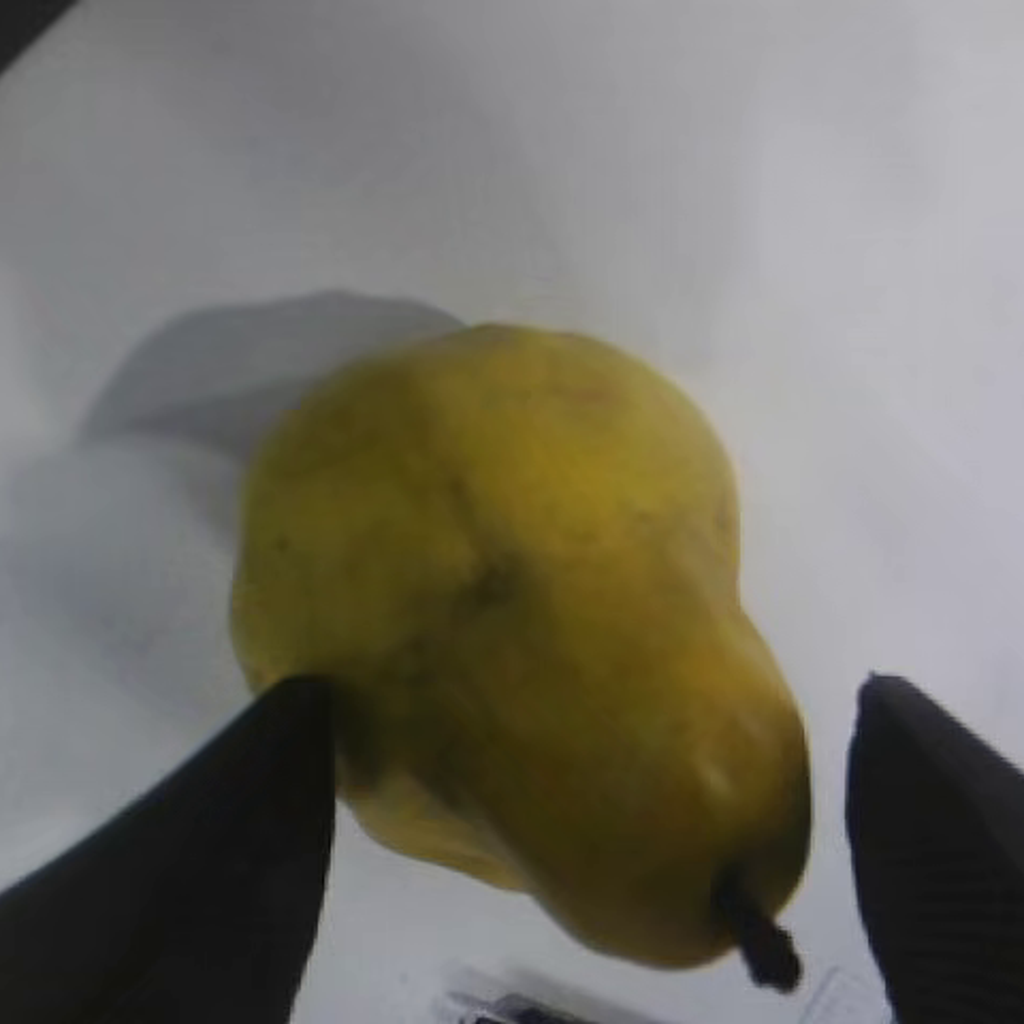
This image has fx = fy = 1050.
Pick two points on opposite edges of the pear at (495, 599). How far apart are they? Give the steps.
Real size ≈ 7.2 cm
Endpoints: (424, 341), (592, 946)
Apparent size = √((592 - 424)² + (946 - 341)²) = 628 px
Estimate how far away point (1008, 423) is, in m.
0.20
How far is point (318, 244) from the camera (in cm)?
15.7
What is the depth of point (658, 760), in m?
0.09
